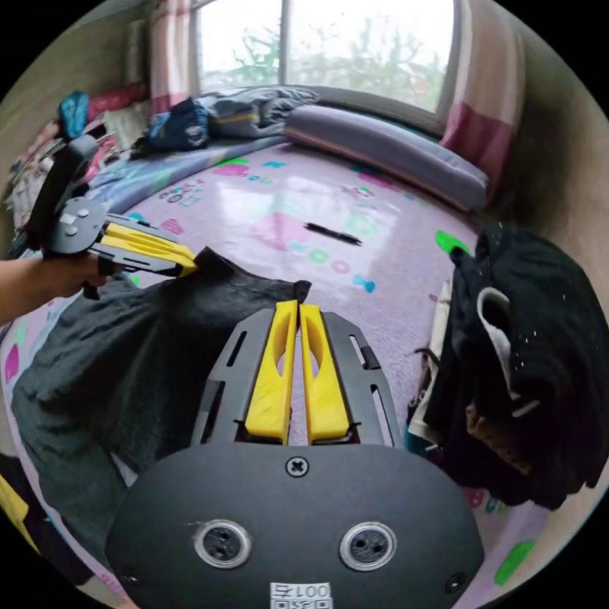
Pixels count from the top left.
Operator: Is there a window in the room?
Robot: Yes, there's a window at the back, above the mat.
Operator: Of the pink mat located at (379, 257) and the spot at (375, 316), is the latter farther from the camera? Answer yes or no.
Robot: no
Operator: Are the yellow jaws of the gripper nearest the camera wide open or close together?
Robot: They're close together, with only a narrow gap between them.
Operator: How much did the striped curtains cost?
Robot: Can't tell the curtains' price from a photo.
